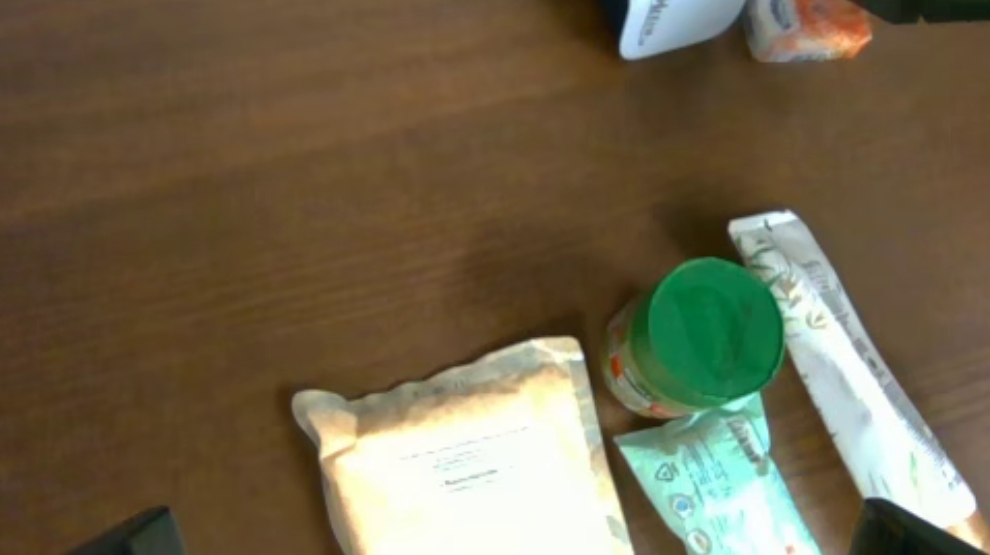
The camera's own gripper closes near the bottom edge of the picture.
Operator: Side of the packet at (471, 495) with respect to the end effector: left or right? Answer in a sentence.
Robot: Relative to the gripper, the packet at (471, 495) is on the left.
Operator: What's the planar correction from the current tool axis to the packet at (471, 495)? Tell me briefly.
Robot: You'd move 2.4 cm to the left and 15.4 cm down.
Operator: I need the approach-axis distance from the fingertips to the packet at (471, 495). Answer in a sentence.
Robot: Along the gripper's pointing direction, the packet at (471, 495) lies ahead of the fingertips by 18.0 cm.
